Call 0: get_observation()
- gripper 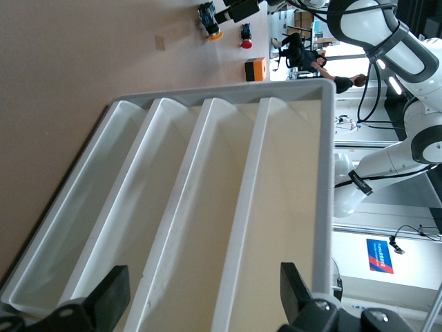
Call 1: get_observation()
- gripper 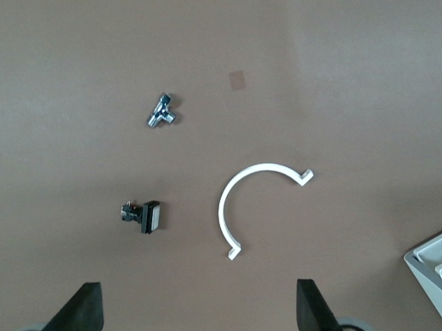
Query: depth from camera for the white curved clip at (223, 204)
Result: about 56.2 cm
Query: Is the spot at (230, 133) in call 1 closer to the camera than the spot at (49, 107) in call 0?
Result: no
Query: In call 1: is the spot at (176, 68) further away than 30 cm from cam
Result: yes
